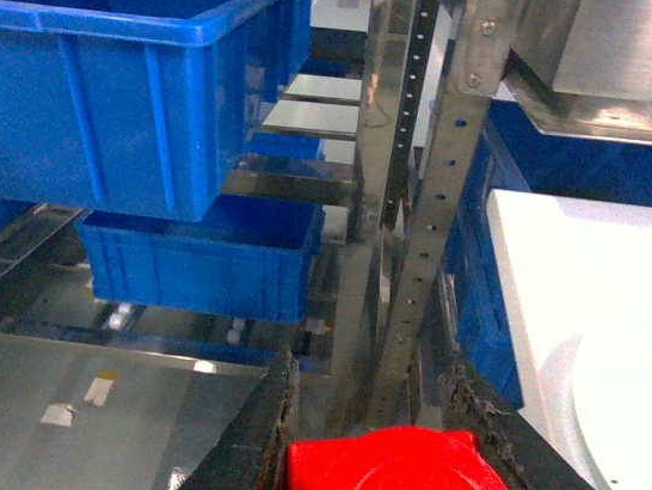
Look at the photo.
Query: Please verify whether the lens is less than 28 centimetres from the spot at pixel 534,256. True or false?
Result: false
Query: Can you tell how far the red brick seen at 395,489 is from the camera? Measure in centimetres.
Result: Estimated at 6.2 centimetres.
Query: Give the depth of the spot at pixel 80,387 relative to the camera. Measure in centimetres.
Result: The camera is 108.1 centimetres from the spot at pixel 80,387.
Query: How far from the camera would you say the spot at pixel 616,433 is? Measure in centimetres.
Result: Around 26.5 centimetres.
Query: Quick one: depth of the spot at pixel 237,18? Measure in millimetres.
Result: 388 millimetres or so.
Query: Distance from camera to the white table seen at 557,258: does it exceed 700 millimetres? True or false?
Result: false
